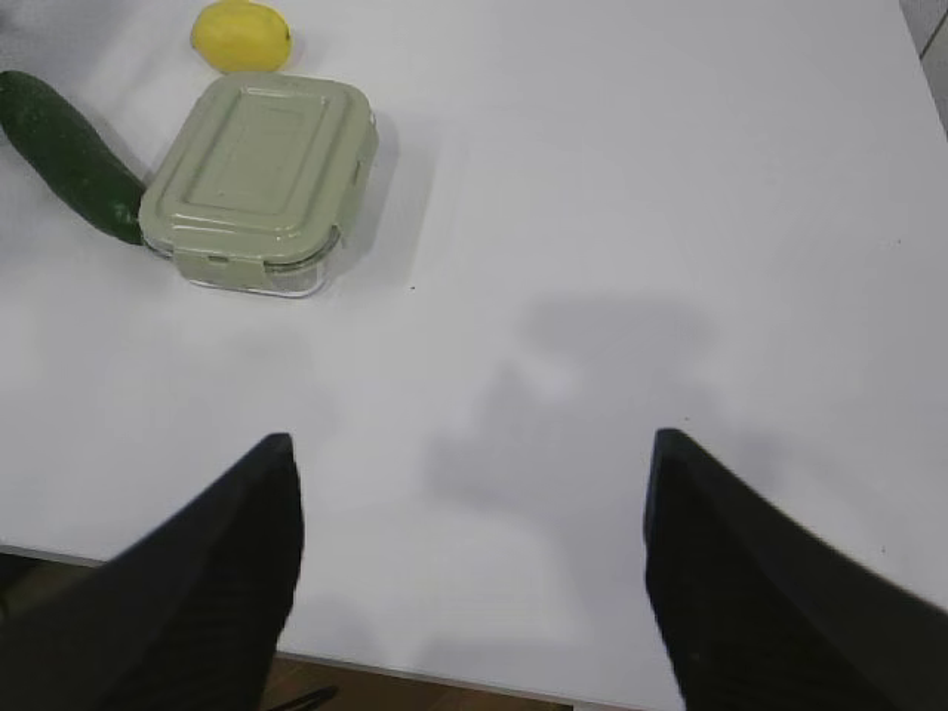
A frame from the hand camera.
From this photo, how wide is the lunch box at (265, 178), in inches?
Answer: I'd say 4.3 inches.
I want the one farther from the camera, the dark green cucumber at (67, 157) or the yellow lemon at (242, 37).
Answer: Looks like the yellow lemon.
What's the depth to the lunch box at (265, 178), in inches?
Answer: Roughly 14.9 inches.
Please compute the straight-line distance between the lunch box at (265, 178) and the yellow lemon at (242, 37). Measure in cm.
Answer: Straight line: 16.1 centimeters.
